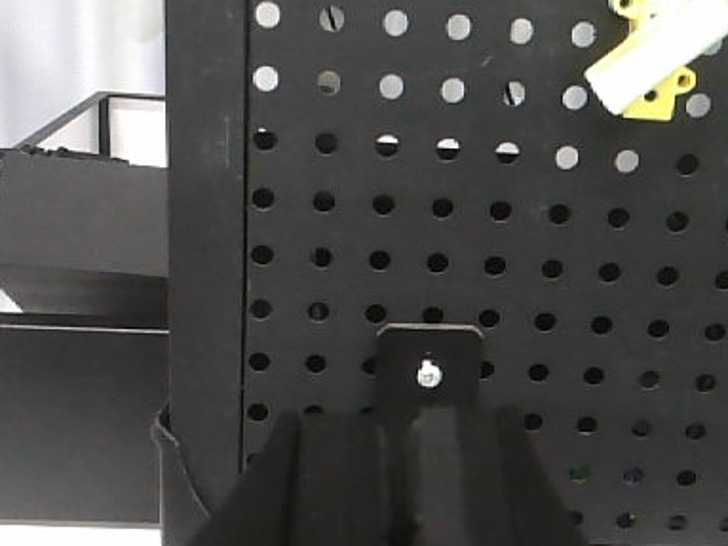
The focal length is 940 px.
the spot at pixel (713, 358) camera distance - 26 centimetres
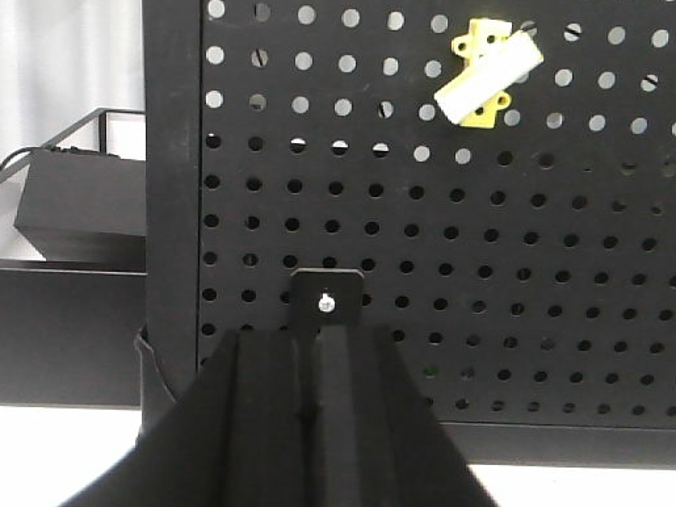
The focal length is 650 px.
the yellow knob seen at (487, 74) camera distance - 22 centimetres
